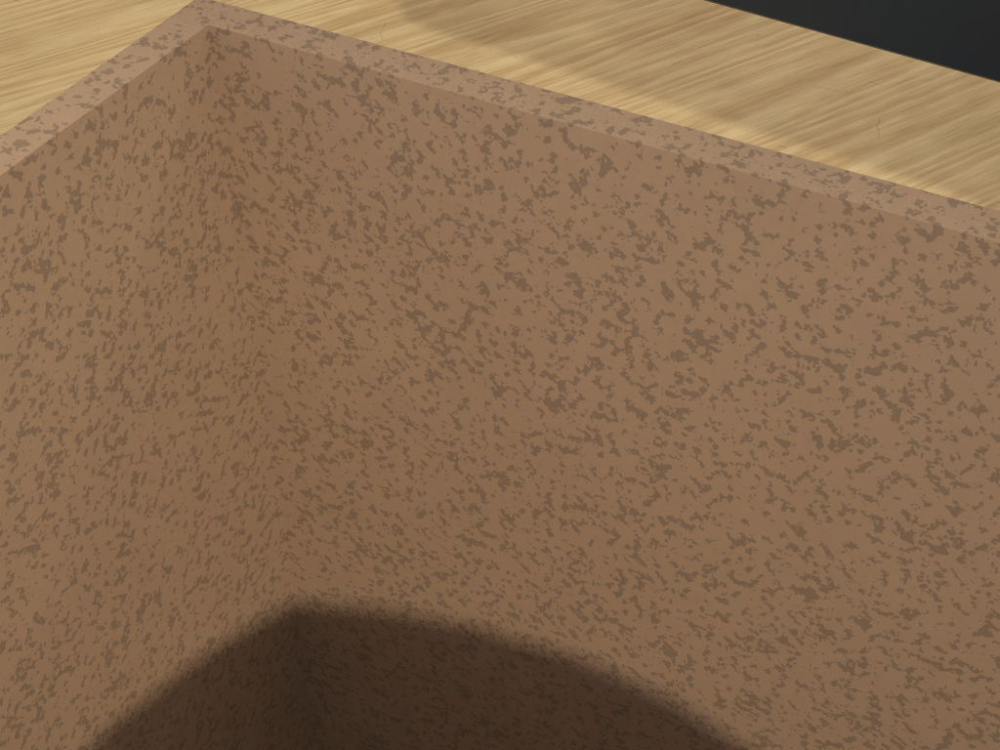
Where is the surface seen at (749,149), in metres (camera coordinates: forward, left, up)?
(0.211, -0.033, 0.030)

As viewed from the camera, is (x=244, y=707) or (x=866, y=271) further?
(x=244, y=707)

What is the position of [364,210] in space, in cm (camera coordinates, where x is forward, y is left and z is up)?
(24.6, 2.1, 2.5)

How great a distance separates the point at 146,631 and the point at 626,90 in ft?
1.37

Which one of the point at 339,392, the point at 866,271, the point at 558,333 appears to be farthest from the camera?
the point at 339,392

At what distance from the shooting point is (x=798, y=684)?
26.2 cm

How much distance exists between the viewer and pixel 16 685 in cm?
24.7

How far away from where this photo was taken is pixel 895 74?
65.1cm

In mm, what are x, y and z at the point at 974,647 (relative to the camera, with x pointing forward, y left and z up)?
(237, -70, -41)

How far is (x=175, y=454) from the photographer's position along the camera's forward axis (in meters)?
0.27

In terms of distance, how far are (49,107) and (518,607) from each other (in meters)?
0.12

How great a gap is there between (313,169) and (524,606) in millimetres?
90

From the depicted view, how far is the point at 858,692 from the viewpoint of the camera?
10.07 inches

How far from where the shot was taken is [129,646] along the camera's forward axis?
27.3 centimetres

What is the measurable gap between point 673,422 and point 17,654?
4.19 inches

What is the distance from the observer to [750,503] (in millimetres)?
242

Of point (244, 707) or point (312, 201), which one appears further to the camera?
point (244, 707)

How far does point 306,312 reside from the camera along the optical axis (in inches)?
10.53

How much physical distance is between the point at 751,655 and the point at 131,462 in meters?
0.11

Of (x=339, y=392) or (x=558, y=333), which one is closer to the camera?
(x=558, y=333)

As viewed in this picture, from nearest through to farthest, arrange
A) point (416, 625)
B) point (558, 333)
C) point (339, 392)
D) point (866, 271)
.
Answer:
1. point (866, 271)
2. point (558, 333)
3. point (339, 392)
4. point (416, 625)

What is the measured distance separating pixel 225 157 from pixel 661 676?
0.12m

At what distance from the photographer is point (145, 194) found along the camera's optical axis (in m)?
0.24
